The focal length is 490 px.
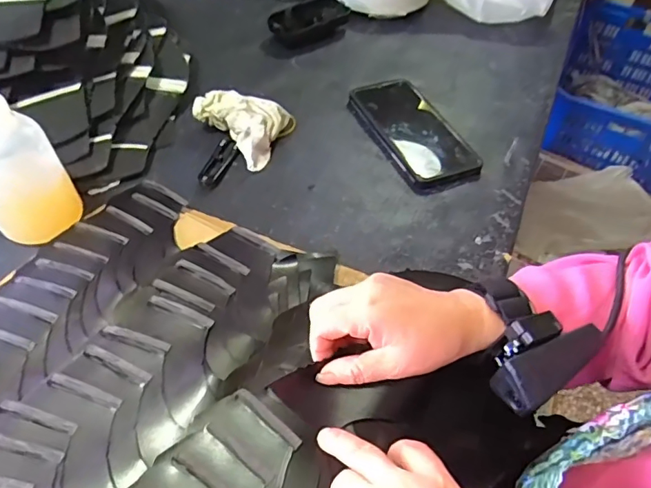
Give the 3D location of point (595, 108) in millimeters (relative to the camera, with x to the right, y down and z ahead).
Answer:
(686, -344, 1241)

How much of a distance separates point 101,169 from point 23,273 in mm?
124

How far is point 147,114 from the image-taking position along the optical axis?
51.1cm

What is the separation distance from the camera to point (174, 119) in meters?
0.530

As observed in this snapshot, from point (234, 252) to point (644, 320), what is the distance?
0.297 meters

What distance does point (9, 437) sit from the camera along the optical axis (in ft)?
0.973

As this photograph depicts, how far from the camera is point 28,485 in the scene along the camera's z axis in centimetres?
28.0

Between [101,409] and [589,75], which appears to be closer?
[101,409]

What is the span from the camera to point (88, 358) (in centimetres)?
33.1

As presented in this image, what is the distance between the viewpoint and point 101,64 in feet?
1.618

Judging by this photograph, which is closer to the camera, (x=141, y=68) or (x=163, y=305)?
(x=163, y=305)

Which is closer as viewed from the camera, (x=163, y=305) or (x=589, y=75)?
(x=163, y=305)

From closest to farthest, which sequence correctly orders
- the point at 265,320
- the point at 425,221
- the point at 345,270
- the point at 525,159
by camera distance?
the point at 265,320 → the point at 345,270 → the point at 425,221 → the point at 525,159

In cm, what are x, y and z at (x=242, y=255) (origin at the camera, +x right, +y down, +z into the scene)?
(-6.6, 0.9, 39.4)

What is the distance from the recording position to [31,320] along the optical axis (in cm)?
34.9

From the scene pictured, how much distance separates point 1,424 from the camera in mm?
301

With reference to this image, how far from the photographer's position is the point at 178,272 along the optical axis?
37.6cm

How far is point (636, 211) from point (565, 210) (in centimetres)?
17.5

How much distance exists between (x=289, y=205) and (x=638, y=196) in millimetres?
1127

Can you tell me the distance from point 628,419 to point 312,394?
182mm

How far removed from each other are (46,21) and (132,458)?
36.7 cm

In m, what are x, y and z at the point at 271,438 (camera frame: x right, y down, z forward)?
(-0.033, 0.118, 0.299)

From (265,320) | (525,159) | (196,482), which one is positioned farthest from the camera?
(525,159)
